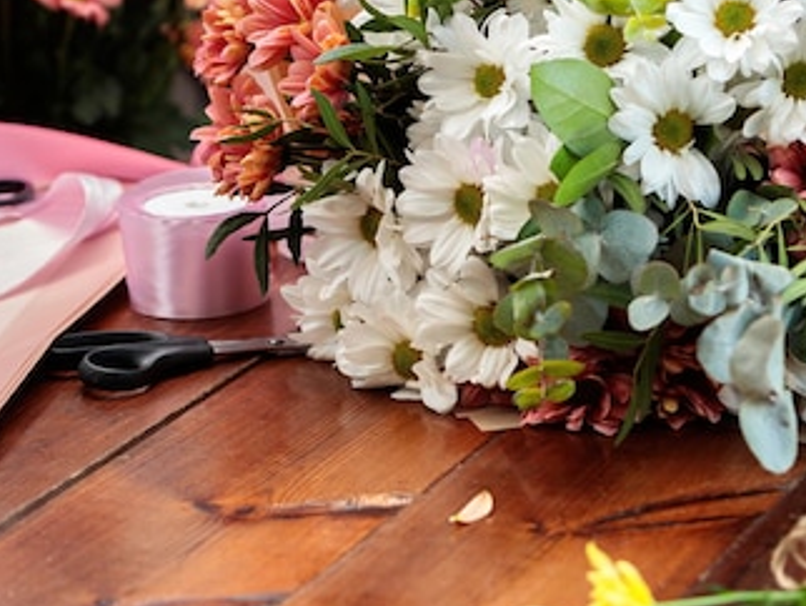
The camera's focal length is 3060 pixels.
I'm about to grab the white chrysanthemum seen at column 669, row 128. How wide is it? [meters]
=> The width across the white chrysanthemum seen at column 669, row 128 works out to 0.06 m.
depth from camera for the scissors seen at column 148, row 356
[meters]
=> The camera's distance to the scissors seen at column 148, row 356 comes out to 1.43 m.
